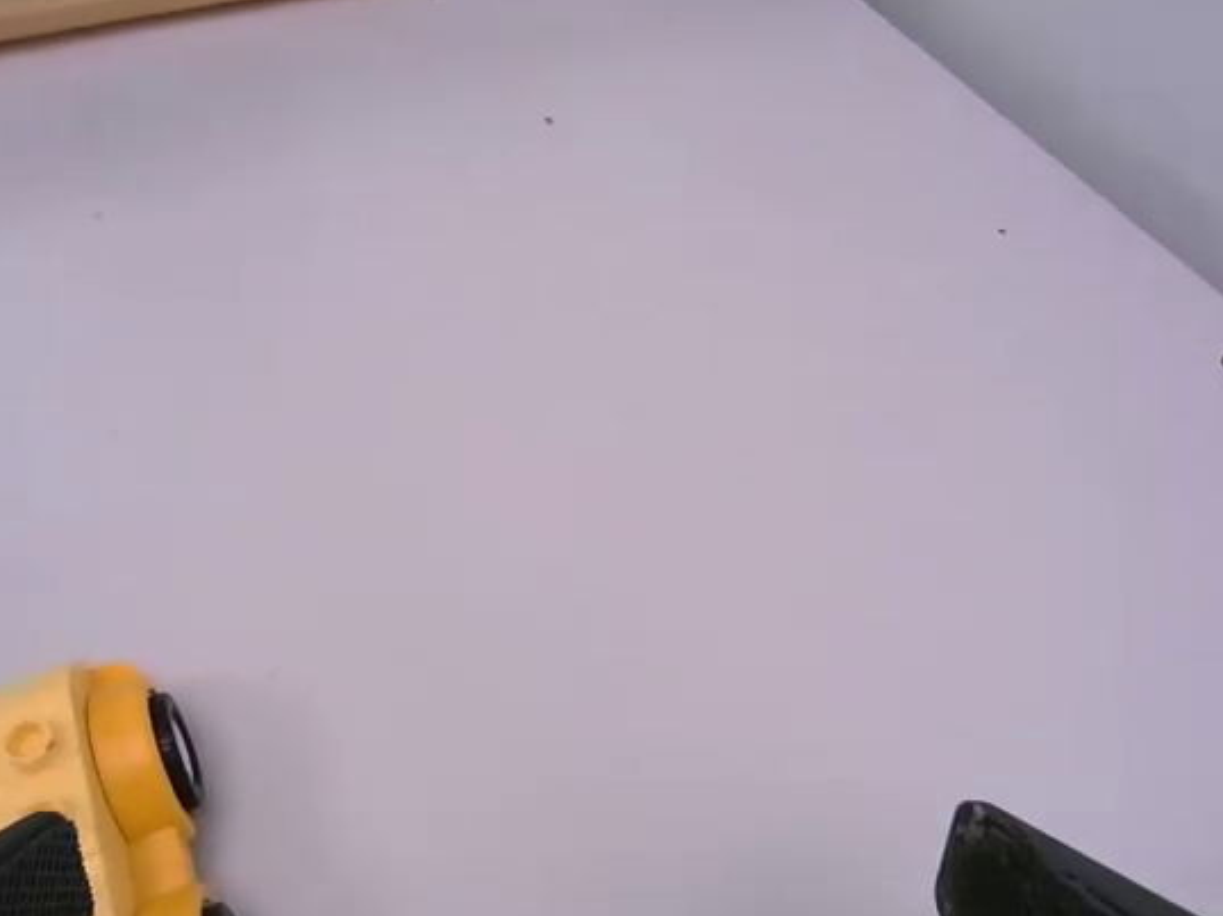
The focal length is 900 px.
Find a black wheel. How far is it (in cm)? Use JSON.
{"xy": [173, 742], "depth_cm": 18.2}
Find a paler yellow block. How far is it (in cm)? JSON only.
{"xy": [87, 746], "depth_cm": 17.1}
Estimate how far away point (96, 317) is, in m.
0.28
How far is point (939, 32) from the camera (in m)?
0.41
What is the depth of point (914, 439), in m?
0.27
